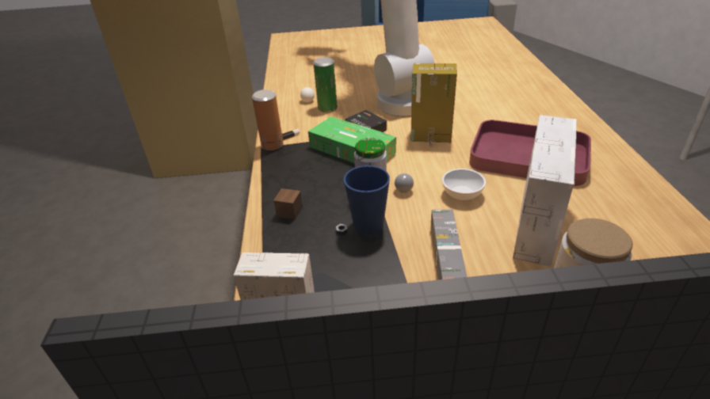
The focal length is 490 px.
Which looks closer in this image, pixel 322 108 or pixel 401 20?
pixel 401 20

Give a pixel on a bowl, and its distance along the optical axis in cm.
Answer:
[463,184], 99.0 cm

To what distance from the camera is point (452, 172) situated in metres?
0.985

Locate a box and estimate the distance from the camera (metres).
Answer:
[433, 102], 1.078 metres

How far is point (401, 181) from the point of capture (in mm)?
962

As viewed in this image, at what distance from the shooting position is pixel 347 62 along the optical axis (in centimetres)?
155.9

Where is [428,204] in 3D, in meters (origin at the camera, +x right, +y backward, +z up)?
(0.144, -0.953, -0.010)

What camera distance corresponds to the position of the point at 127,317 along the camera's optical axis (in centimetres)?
30.8

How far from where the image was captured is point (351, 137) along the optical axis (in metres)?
1.084

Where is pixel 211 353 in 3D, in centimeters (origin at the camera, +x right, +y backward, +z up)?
(-9.3, -31.4, -10.0)

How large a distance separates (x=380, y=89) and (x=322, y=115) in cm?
16.7

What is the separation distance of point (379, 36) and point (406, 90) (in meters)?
0.593

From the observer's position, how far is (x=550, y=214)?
0.747 meters

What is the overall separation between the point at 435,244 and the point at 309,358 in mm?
524

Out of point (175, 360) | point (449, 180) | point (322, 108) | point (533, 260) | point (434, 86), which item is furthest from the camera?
point (322, 108)

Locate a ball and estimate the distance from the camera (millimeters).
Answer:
(404, 183), 961 millimeters

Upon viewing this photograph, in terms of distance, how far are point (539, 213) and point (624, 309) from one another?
1.450 ft

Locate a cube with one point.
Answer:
(288, 203)

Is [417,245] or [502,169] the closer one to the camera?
[417,245]

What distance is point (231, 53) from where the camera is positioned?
2.008 meters

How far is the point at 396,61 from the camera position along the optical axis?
1180mm
